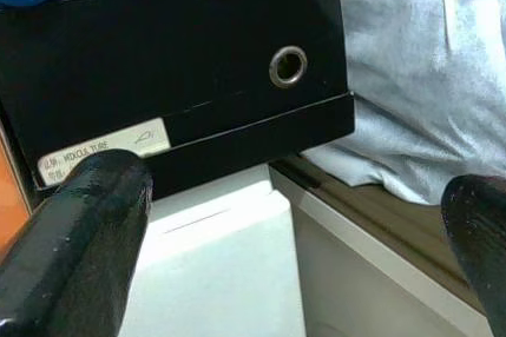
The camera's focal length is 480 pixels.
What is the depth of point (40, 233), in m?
0.065
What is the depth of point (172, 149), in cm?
28.2
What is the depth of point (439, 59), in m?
0.346
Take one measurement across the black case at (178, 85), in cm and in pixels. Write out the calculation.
Real size ~ 20.2 cm
Edges: (0, 116), (344, 58)
Apparent size = sqrt((344 - 0)**2 + (116 - 58)**2) = 349 px
